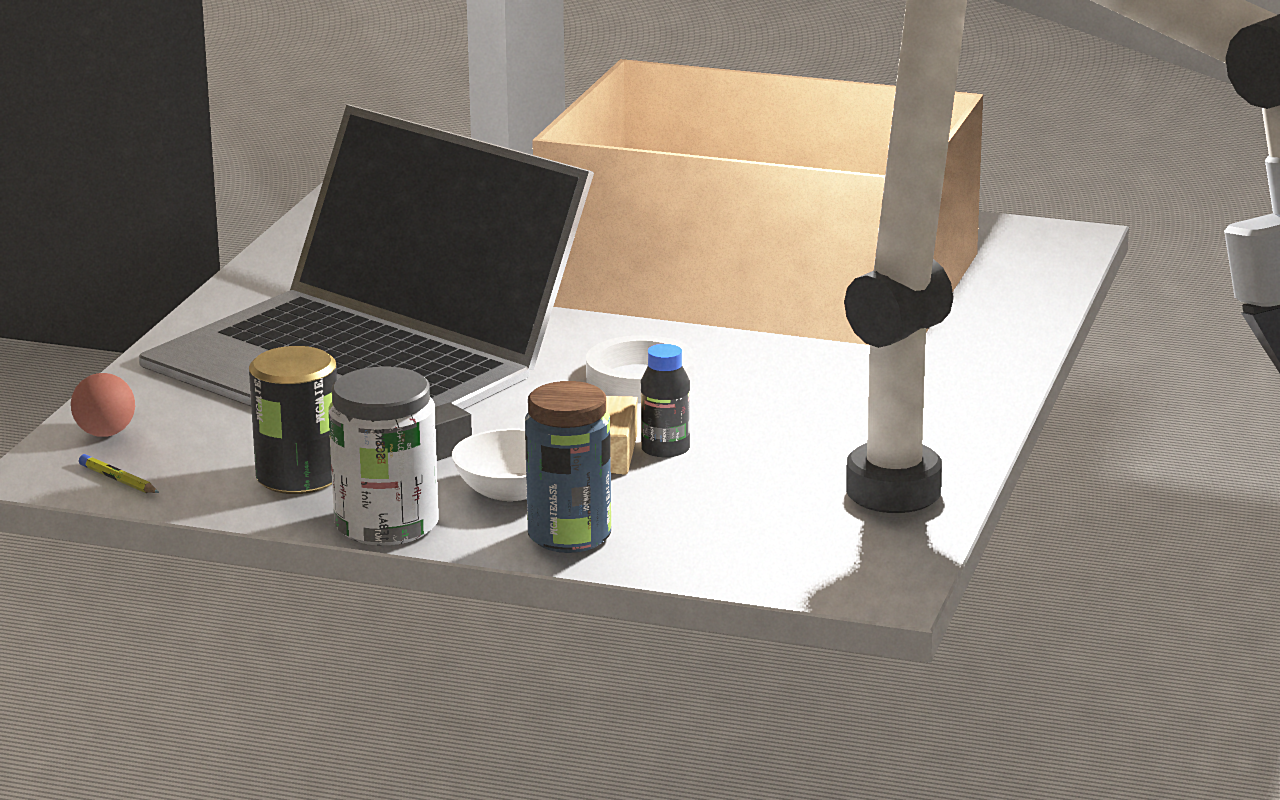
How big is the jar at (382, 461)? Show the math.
True size ≈ 14.7 cm
Edges: (379, 367), (386, 544)
Size in the image = √((386 - 379)² + (544 - 367)²) = 177 px
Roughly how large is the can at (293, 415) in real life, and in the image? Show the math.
True size ≈ 12.6 cm
Edges: (293, 346), (293, 493)
Size in the image = 493 - 346 = 147 px
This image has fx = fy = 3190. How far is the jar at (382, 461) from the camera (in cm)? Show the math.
Distance = focal length · true size / size in the image = 3190 · 14.7 / 177 = 264.9 cm
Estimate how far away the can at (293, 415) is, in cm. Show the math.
Distance = focal length · true size / size in the image = 3190 · 12.6 / 147 = 273.4 cm
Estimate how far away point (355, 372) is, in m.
2.646
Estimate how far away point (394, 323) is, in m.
3.043
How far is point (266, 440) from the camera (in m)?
2.714
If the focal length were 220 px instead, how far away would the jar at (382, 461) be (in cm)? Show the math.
Distance = focal length · true size / size in the image = 220 · 14.7 / 177 = 18.3 cm
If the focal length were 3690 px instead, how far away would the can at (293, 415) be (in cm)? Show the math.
Distance = focal length · true size / size in the image = 3690 · 12.6 / 147 = 316.3 cm
